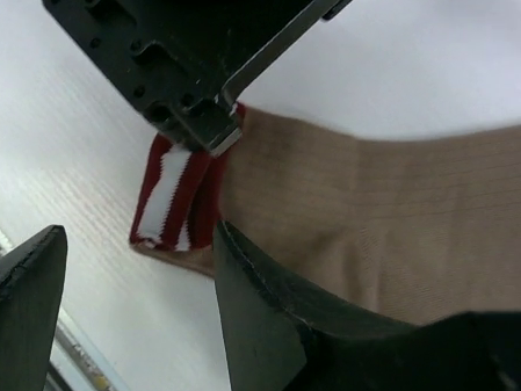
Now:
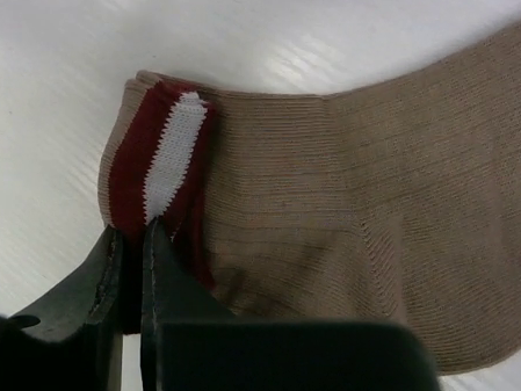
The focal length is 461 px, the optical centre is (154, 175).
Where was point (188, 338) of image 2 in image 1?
on the gripper
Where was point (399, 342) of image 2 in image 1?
on the gripper
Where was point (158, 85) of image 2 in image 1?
moved
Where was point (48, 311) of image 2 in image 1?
on the gripper
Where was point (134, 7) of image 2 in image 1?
hidden
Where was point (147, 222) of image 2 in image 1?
moved
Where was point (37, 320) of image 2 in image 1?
on the gripper
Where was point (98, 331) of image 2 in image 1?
on the gripper
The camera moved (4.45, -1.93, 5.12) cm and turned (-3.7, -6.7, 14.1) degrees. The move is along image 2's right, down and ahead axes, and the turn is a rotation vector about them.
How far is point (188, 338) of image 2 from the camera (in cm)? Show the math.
Same point in image 1: it moves with the camera, so can't triangulate
Estimated depth ≈ 3.3 cm
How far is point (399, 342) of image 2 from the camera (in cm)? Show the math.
Same point in image 1: it moves with the camera, so can't triangulate
Estimated depth ≈ 3.3 cm
